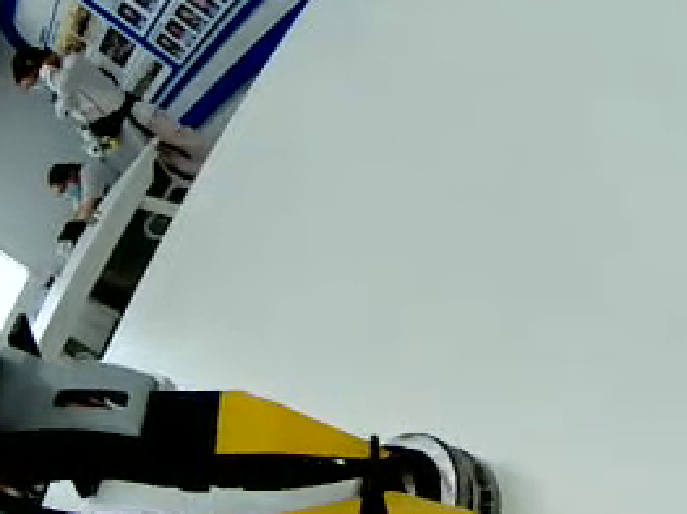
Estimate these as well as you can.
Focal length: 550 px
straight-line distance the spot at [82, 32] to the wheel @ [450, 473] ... 415.7 cm.
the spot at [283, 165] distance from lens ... 44.9 cm.
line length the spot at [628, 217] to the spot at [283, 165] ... 33.5 cm.
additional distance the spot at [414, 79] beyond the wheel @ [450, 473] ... 20.7 cm.
